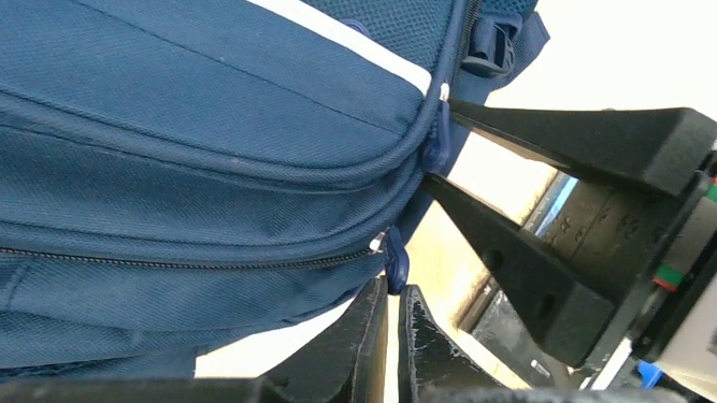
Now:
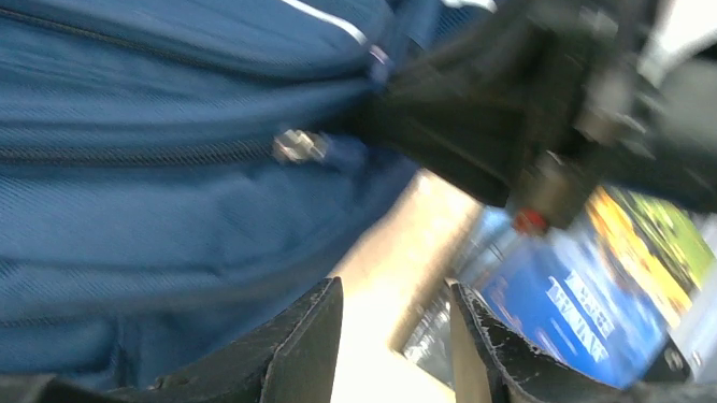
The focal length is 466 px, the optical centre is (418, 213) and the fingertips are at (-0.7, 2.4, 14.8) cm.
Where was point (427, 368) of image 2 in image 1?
[491, 349]
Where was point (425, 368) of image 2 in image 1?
[489, 349]
